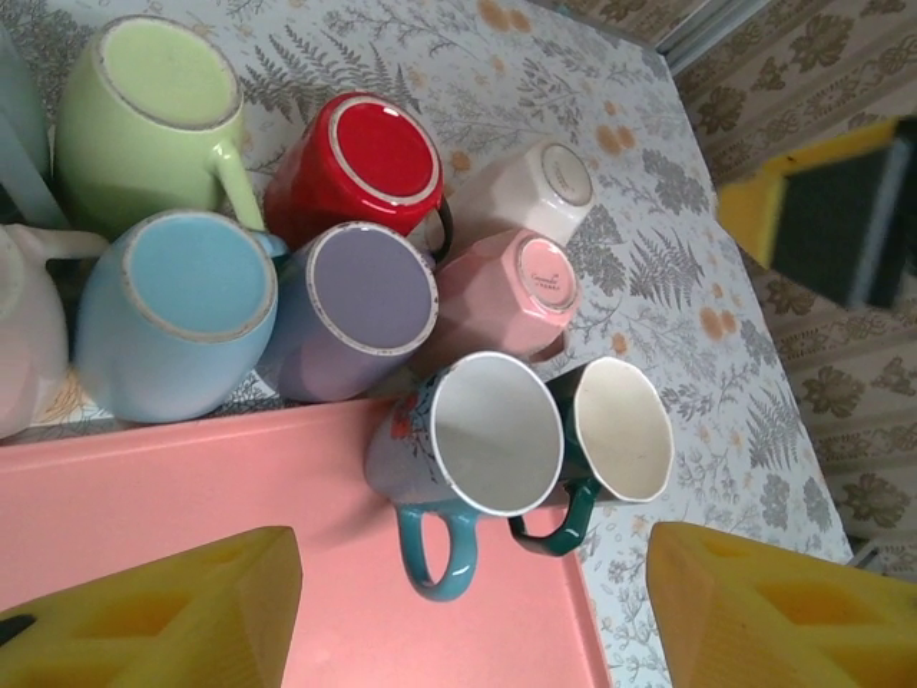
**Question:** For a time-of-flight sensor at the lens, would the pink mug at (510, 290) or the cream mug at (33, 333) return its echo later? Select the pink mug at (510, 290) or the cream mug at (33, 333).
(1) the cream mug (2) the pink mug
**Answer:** 2

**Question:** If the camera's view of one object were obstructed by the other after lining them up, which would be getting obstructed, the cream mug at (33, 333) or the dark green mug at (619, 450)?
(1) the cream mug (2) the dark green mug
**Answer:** 2

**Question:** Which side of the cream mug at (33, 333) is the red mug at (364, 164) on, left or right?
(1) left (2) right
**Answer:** 2

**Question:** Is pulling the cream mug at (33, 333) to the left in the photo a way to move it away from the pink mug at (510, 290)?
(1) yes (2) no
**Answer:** 1

